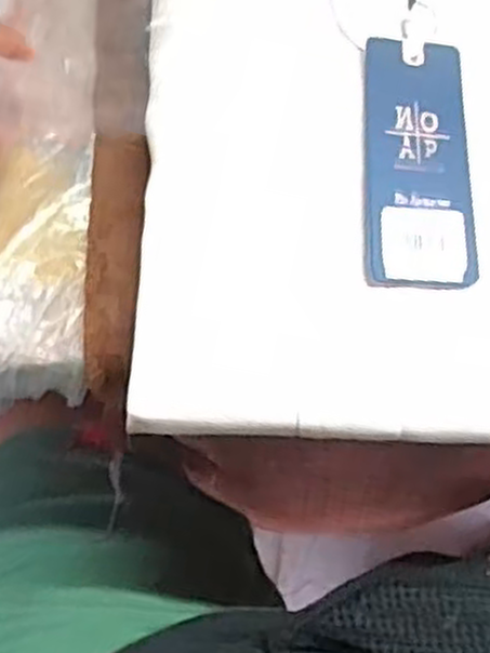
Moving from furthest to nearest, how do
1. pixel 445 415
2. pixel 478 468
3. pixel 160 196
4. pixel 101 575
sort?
pixel 478 468 → pixel 101 575 → pixel 160 196 → pixel 445 415

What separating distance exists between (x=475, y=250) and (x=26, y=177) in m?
0.201

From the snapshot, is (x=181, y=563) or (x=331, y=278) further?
(x=181, y=563)

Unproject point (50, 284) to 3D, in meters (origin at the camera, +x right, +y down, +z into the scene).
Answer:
(-0.083, -0.018, 0.378)

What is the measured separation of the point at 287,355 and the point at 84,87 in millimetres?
170

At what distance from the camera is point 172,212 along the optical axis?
0.369 m

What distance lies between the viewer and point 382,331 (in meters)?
0.344

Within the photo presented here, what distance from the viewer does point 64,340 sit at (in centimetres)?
36.9

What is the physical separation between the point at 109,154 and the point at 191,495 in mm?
278

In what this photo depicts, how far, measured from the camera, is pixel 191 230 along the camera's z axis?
0.367 m

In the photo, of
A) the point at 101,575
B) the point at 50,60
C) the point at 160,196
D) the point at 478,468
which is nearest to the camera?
the point at 160,196

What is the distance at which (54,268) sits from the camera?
1.248ft

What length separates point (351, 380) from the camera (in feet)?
1.110

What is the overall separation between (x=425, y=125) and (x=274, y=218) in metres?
0.080

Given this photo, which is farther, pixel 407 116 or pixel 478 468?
pixel 478 468

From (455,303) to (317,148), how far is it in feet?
0.299

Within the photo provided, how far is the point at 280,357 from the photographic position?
34.5 centimetres

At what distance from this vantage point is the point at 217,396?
341 mm

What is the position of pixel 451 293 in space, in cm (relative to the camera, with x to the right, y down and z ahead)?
(8.5, -1.4, 34.8)

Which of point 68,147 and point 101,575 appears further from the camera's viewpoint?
point 101,575

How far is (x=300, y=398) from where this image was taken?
1.105 ft

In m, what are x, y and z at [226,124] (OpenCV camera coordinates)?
(-0.008, -0.088, 0.377)

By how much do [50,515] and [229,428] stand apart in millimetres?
205
